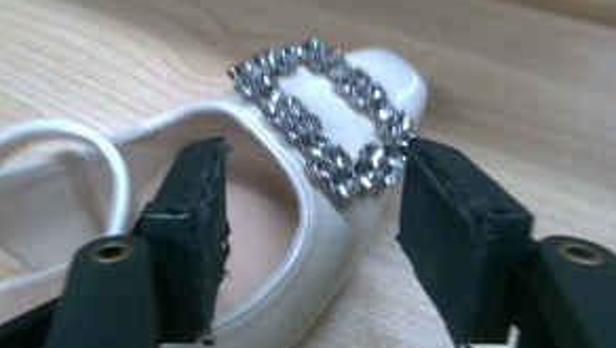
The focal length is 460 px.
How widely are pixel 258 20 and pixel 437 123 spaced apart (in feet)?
0.313

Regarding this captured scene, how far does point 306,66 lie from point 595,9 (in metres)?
0.139

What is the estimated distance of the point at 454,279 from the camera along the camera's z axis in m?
0.081

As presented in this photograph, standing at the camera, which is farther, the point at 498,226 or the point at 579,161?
the point at 579,161

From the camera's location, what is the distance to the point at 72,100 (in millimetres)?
192

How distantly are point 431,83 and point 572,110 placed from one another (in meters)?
0.053

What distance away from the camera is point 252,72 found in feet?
0.473

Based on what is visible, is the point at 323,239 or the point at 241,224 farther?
the point at 241,224

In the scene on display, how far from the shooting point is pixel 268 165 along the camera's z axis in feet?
0.504

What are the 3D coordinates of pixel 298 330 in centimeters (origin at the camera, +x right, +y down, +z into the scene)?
(-0.3, 4.5, 13.5)

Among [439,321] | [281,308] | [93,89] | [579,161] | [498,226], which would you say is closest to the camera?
[498,226]

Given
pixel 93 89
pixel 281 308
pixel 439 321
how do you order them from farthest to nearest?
pixel 93 89
pixel 439 321
pixel 281 308

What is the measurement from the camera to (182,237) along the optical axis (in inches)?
2.78

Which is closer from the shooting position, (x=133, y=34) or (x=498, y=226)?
(x=498, y=226)

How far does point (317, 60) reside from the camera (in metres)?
0.152

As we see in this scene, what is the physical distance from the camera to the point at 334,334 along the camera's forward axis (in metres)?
0.146

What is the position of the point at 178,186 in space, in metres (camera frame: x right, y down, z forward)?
(-0.023, 0.002, 0.080)

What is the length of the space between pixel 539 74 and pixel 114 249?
181 mm

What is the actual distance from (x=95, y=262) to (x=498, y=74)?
0.175 meters

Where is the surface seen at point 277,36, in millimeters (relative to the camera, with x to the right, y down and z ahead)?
(-14, -63, 205)

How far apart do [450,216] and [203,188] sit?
0.139 feet

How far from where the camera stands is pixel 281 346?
0.134 meters

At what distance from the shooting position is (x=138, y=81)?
7.72 inches
